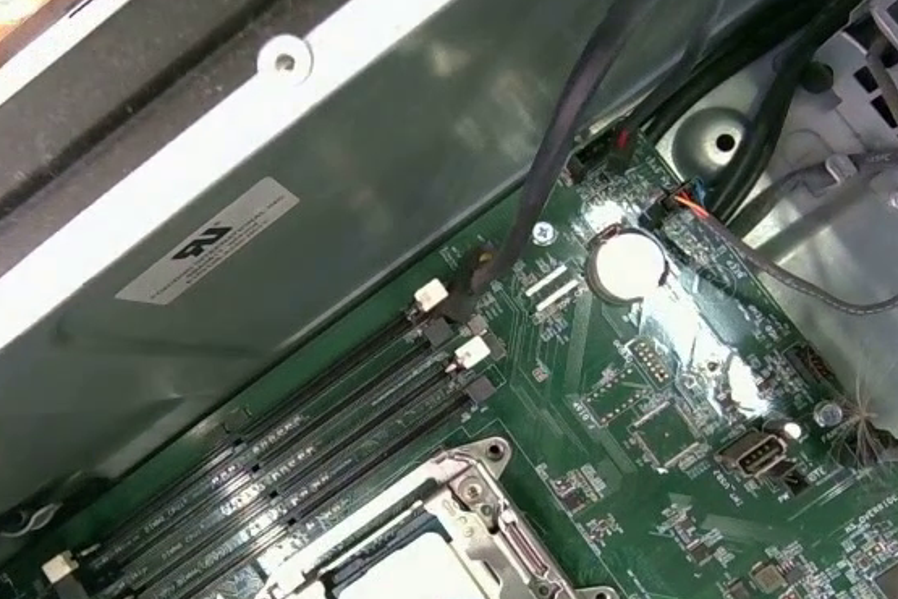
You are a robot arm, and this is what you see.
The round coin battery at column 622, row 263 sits 7.6 in from the camera.
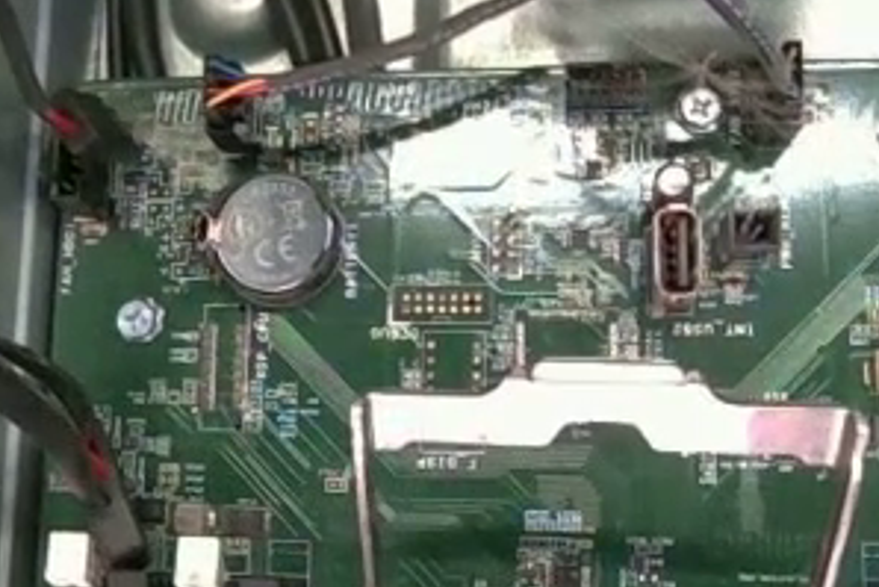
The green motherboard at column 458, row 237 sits 7.7 in from the camera.
